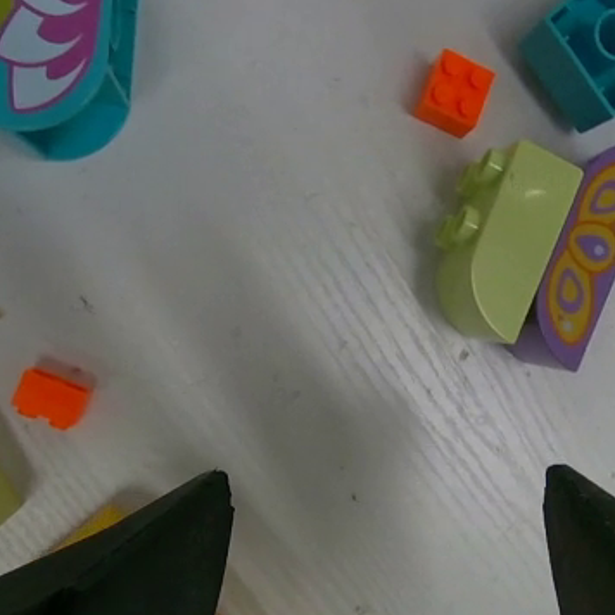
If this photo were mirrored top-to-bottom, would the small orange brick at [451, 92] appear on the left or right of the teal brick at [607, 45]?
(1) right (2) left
2
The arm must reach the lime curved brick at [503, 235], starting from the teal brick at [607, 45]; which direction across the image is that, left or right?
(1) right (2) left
2
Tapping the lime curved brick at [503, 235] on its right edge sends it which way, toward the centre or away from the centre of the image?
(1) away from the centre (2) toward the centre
2
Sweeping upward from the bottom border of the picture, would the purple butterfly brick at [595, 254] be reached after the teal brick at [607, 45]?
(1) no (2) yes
1
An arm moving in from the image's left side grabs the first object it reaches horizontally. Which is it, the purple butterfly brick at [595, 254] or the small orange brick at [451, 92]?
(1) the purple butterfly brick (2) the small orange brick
2
